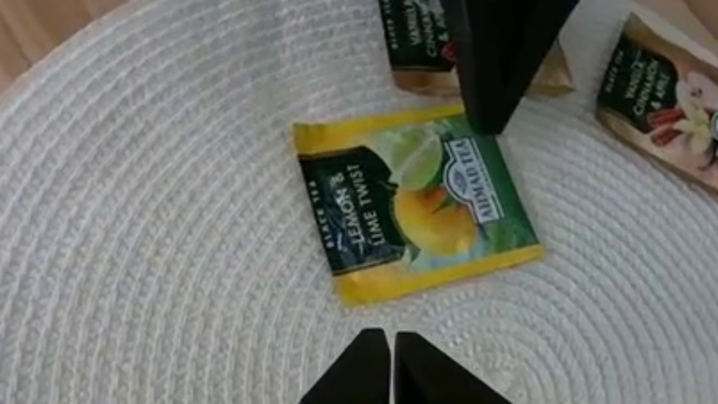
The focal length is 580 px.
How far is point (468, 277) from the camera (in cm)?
20.5
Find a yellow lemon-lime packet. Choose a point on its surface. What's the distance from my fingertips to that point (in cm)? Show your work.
Where the fingertips would meet: pixel (402, 362), depth ≈ 11.0 cm
Yellow lemon-lime packet: pixel (418, 208), depth ≈ 20.9 cm
Forward = object depth - fingertip depth = 20.9 - 11.0 = 9.9 cm
Right of the fingertips ≈ 1.5 cm
Down from the fingertips ≈ -3.8 cm
Total distance = √(forward² + right² + down²) = √(9.9² + 1.5² + (-3.8)²) = 10.7 cm
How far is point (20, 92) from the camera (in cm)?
19.6
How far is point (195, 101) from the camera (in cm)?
20.7
